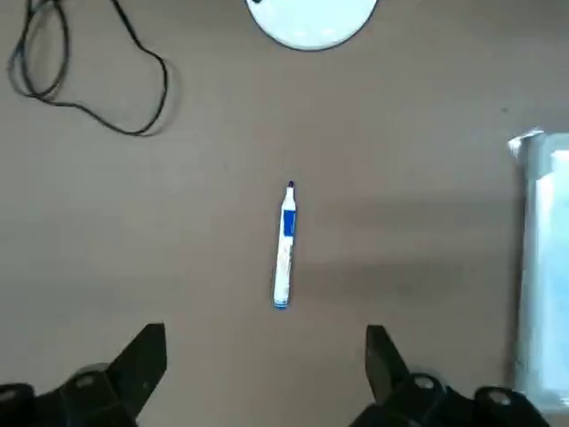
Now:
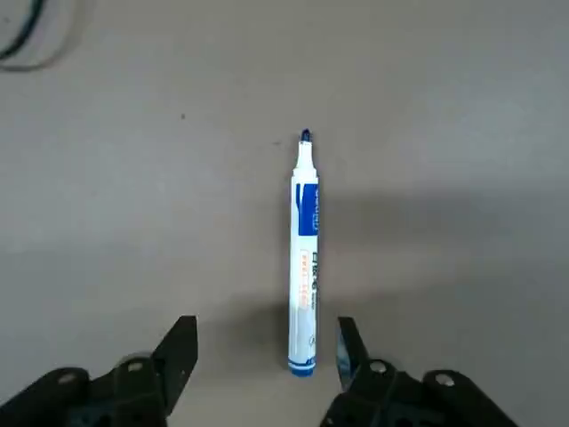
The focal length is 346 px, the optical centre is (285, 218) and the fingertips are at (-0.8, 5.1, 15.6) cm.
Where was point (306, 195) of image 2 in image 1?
[288, 216]
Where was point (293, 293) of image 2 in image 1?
[280, 263]
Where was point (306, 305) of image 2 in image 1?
[286, 269]
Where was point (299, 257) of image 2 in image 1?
[283, 246]
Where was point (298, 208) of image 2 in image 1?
[284, 221]
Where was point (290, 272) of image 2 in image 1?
[279, 252]
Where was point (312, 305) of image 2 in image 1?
[290, 269]
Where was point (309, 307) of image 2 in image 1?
[288, 270]
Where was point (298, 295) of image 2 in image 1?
[282, 264]
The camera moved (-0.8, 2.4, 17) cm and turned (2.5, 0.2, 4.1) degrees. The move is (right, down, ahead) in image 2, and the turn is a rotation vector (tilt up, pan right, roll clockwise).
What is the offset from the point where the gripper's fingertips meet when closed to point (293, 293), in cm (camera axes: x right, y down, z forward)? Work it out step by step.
Match in image 1: (280, 263)
Lens distortion: small, but there's too little parallax to triangulate reliably
Estimated depth ≈ 18.8 cm
Right of the camera = (x - centre x) * depth / focal length = (293 - 285) * 18.8 / 346 = 0.4 cm
Down from the camera = (y - centre y) * depth / focal length = (293 - 218) * 18.8 / 346 = 4.1 cm
From the fingertips = (right, down, depth) - fingertips = (0.4, 4.1, 18.8) - (-0.8, 5.1, 15.6) = (1.2, -1.0, 3.2) cm
Is that point where the fingertips would close? no
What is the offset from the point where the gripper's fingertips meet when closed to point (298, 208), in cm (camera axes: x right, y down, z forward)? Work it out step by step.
Match in image 1: (284, 221)
Lens distortion: small, but there's too little parallax to triangulate reliably
Estimated depth ≈ 18.5 cm
Right of the camera = (x - centre x) * depth / focal length = (298 - 285) * 18.5 / 346 = 0.7 cm
Down from the camera = (y - centre y) * depth / focal length = (208 - 218) * 18.5 / 346 = -0.5 cm
From the fingertips = (right, down, depth) - fingertips = (0.7, -0.5, 18.5) - (-0.8, 5.1, 15.6) = (1.5, -5.6, 2.9) cm
Is that point where the fingertips would close? no
